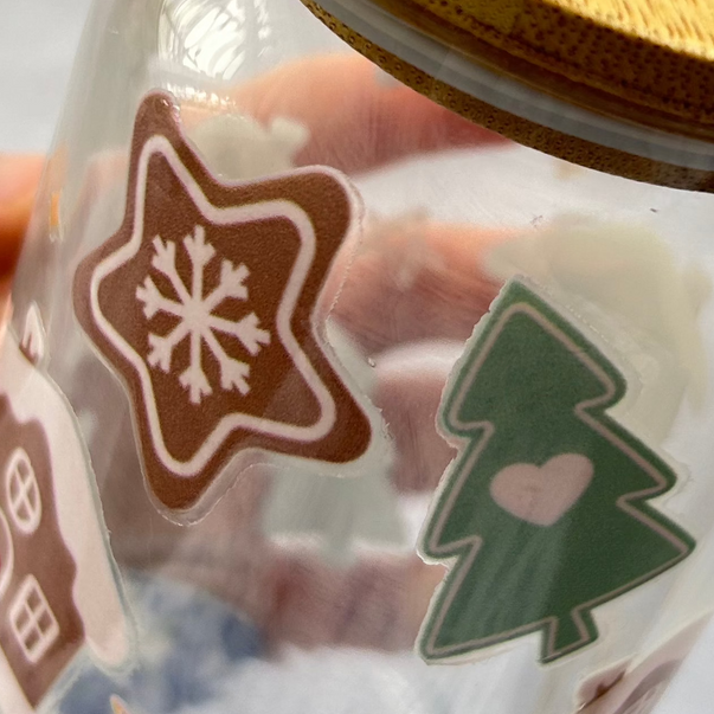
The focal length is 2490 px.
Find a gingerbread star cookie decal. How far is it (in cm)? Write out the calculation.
Pixel: (219, 313)
Edge pixels: (168, 97), (243, 450)
Span in the image = sqrt((243 - 168)^2 + (450 - 97)^2) = 361 px
True span: about 2.9 cm
Depth = focal length * true span / span in the image = 2490 * 2.9 / 361 = 20.0 cm
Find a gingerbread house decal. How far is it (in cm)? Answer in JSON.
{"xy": [33, 542], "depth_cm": 22.7}
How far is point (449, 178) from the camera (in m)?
0.213
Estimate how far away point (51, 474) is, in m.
0.224
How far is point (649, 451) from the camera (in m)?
0.202
